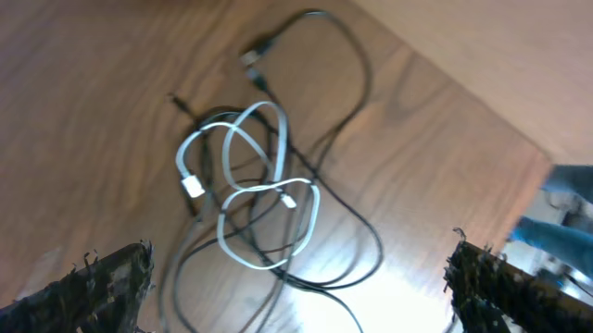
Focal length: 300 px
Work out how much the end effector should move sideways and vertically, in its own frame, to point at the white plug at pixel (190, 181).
Left: 0.130 m, down: 0.103 m
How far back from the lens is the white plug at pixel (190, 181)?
Around 0.373 m
